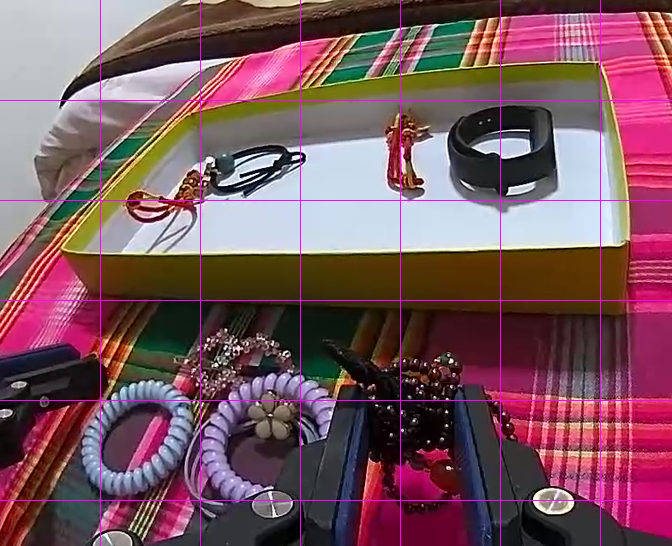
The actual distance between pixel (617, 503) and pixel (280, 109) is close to 30 cm.
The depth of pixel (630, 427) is 14 cm.
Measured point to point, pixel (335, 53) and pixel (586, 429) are 40 cm apart.
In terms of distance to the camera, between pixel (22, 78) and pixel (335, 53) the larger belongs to pixel (22, 78).
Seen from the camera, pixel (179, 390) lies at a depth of 20 cm.
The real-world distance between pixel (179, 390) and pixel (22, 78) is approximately 160 cm.
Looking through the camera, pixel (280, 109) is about 33 cm away.
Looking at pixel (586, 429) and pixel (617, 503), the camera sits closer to pixel (617, 503).
